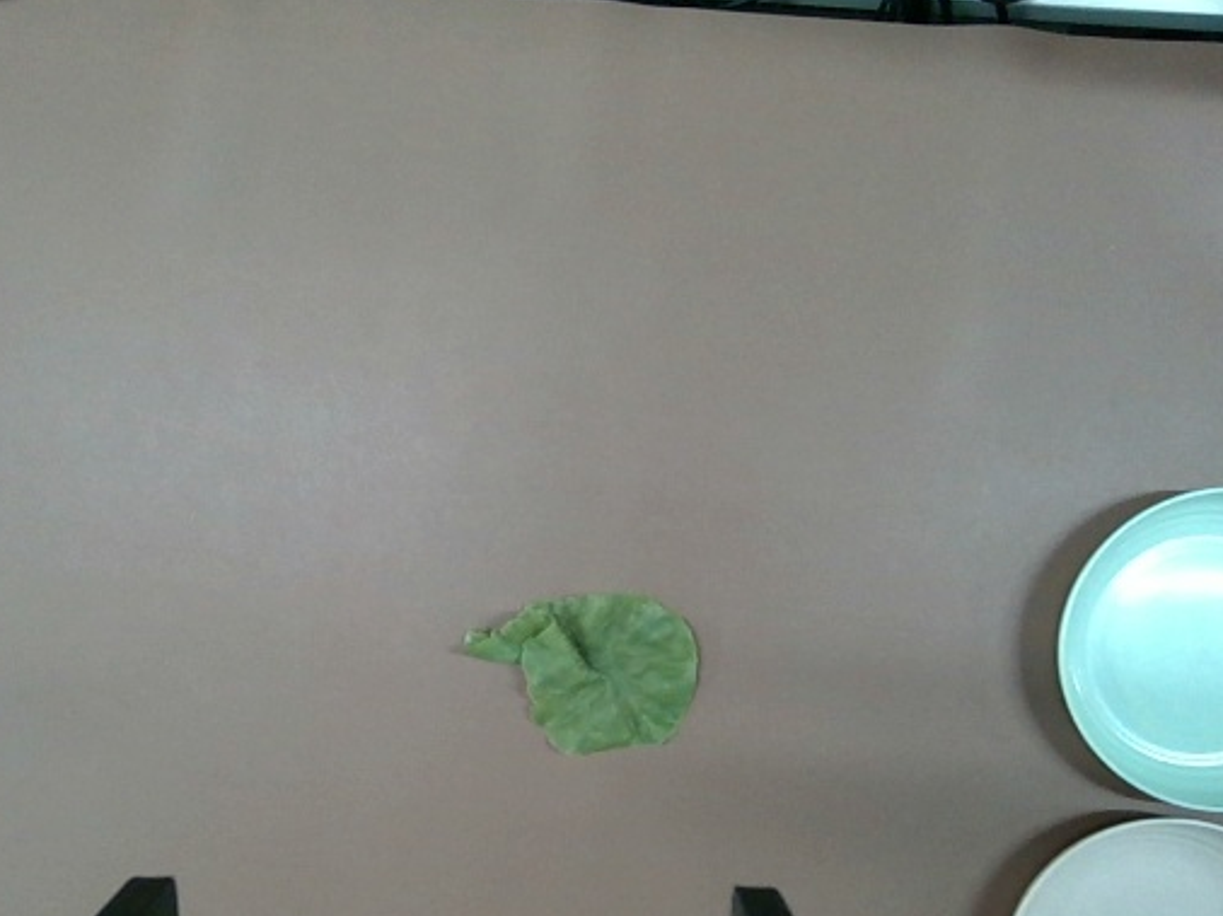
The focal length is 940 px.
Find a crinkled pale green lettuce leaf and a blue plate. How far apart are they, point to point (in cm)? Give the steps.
Crinkled pale green lettuce leaf: pixel (607, 658), depth ≈ 60.8 cm
Blue plate: pixel (1171, 622), depth ≈ 58.4 cm
Offset in the image plane ≈ 35.4 cm
Depth offset = 60.8 - 58.4 = 2.4 cm
Straight-line distance = sqrt(offset in the image plane^2 + depth offset^2) = sqrt(35.4^2 + 2.4^2) = 35.5 cm
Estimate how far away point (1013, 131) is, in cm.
58.7
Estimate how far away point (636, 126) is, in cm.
60.2
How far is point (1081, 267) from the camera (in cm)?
58.7
